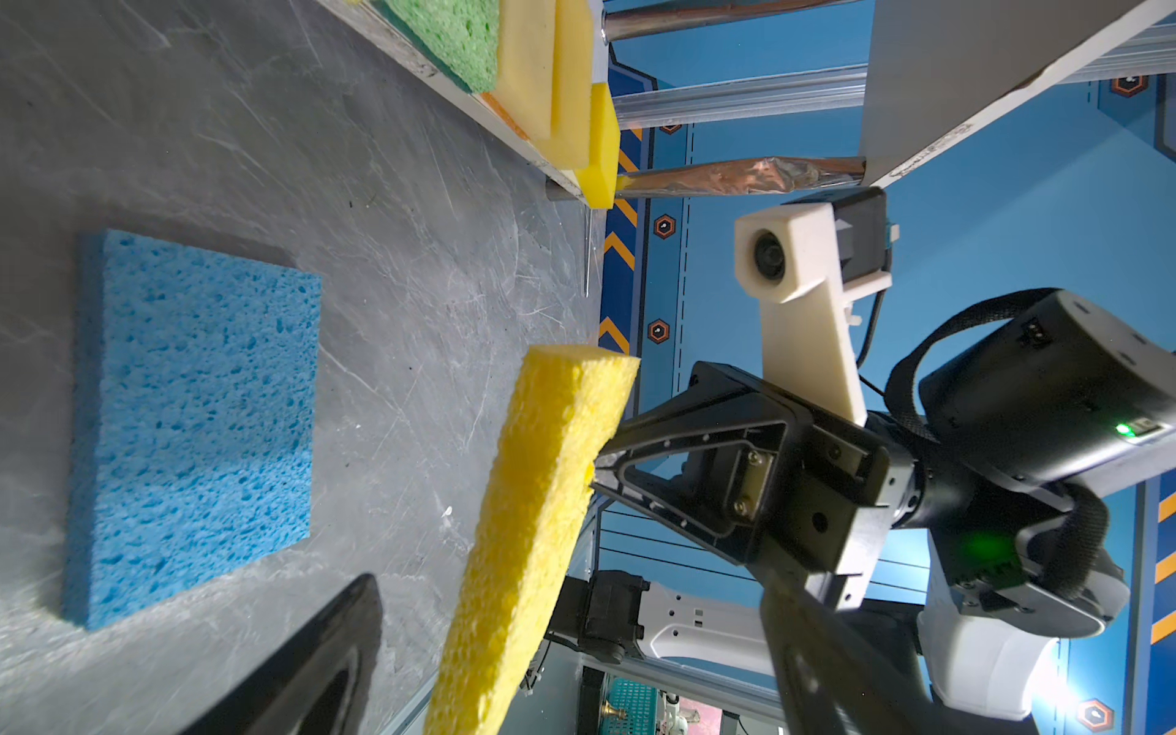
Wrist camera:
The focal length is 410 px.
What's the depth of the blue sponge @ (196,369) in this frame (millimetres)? 154
